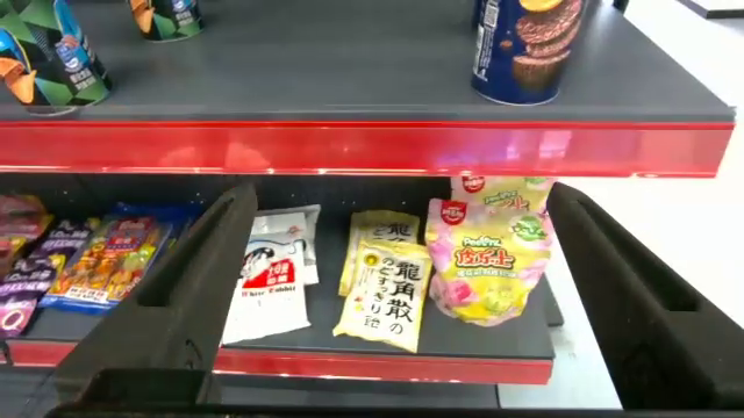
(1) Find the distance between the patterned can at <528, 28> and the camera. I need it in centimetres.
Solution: It's about 24 cm away.
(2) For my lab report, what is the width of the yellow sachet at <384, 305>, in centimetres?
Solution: Just about 12 cm.
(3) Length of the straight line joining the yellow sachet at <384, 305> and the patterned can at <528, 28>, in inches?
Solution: Just about 18 in.
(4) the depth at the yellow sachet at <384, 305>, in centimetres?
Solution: It's roughly 62 cm from the lens.
